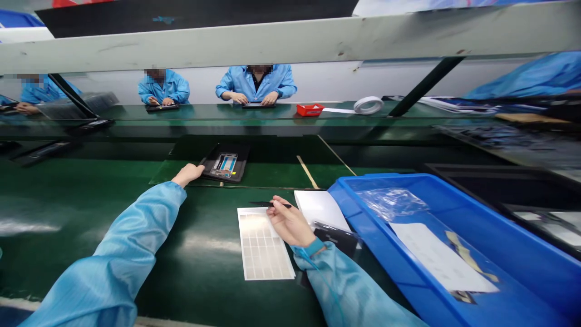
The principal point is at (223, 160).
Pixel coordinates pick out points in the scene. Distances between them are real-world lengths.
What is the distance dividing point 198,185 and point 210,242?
0.689 feet

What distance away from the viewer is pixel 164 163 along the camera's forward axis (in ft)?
1.91

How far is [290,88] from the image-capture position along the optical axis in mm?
1077

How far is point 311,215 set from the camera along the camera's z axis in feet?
1.24

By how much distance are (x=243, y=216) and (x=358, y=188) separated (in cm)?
36.1

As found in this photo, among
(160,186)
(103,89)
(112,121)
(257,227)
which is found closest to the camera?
(160,186)

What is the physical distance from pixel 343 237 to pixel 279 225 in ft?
0.46

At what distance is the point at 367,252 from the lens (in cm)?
32.4

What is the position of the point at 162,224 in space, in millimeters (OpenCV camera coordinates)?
(-127, 179, 301)

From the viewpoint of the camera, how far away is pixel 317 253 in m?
0.28

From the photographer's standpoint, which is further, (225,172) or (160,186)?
(225,172)

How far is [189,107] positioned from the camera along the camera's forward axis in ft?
4.53

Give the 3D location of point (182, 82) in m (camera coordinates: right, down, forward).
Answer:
(-0.345, -0.861, 1.210)

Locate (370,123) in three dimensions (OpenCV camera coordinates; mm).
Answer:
(960, -311, 932)

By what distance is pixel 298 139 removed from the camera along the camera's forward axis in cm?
67.4

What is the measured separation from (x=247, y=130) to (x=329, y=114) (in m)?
0.71

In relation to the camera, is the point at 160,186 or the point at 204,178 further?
the point at 204,178

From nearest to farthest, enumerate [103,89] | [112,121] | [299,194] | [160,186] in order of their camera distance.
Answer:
[160,186]
[299,194]
[112,121]
[103,89]

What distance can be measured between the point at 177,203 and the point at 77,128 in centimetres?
103.8

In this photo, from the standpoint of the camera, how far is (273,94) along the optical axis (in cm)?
102.4

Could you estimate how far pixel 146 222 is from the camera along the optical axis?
10.51 inches

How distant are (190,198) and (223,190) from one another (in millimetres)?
110
